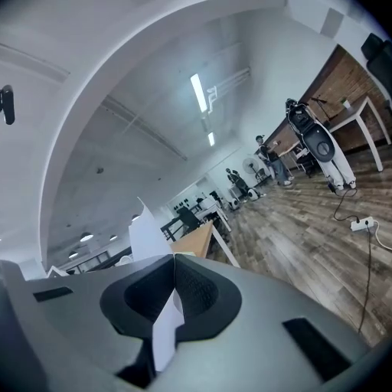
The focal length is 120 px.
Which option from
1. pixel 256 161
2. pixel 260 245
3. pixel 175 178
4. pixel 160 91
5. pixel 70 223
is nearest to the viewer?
pixel 260 245

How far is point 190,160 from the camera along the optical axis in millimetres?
6099

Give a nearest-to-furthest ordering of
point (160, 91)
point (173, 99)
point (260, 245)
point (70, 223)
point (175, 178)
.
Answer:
1. point (260, 245)
2. point (160, 91)
3. point (173, 99)
4. point (70, 223)
5. point (175, 178)

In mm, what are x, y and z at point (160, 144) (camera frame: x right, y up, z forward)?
(-1207, 1801, 3735)

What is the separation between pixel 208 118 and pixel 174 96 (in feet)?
4.29

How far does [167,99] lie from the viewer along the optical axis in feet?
7.61

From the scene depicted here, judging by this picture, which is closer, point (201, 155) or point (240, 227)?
point (240, 227)

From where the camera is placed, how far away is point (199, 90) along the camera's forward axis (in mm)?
2080

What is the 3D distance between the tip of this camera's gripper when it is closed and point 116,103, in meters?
2.81

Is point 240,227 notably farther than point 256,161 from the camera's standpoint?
No

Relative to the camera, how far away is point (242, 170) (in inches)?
219.28

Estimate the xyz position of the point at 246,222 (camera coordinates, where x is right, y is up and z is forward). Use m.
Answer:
(1.228, -0.632, 2.735)

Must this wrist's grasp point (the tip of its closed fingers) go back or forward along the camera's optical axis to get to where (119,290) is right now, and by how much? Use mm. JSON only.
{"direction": "back", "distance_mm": 59}

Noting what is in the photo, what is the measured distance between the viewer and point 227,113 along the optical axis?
389.4cm

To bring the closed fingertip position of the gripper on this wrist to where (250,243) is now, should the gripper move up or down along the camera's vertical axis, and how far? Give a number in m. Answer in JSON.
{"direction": "down", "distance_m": 0.717}

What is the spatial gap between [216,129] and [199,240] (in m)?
4.86

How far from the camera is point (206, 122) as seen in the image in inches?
134.24

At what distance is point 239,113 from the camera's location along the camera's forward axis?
157.99 inches

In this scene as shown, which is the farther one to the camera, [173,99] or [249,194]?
[249,194]

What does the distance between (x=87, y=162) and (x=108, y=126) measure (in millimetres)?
1188

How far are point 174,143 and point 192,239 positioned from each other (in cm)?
401.9

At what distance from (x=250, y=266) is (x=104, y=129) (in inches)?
145.27

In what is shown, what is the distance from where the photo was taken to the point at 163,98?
221.5 cm

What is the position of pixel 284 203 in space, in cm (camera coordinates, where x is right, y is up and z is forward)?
(184.9, -15.8, 218.2)

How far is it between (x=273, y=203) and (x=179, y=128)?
3.57 meters

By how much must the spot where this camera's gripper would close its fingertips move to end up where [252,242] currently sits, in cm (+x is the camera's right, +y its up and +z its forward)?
(96.6, -69.5, 168.3)

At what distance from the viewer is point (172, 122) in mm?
3161
